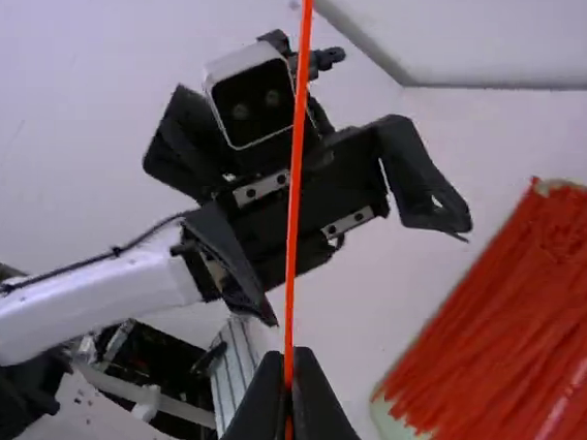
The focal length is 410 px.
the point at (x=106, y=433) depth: 403 millimeters
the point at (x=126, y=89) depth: 762 millimeters
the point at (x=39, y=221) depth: 789 millimeters
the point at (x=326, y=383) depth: 74 millimeters
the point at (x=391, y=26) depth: 744 millimeters
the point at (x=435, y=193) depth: 189 millimeters
